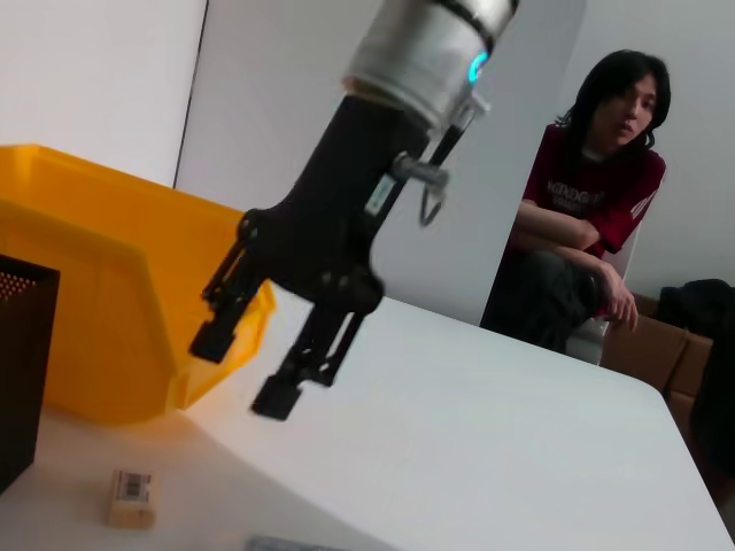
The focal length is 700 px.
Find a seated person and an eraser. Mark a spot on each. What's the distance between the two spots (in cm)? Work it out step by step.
Seated person: pixel (587, 219), depth ≈ 177.2 cm
Eraser: pixel (133, 499), depth ≈ 35.0 cm
Gap across the image ≈ 73.2 cm
Depth gap = 177.2 − 35.0 = 142.2 cm
Total distance = √(gap across the image² + depth gap²) = √(73.2² + 142.2²) = 159.9 cm
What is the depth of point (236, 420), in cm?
46.8
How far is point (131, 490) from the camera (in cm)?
35.5
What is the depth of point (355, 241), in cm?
29.7
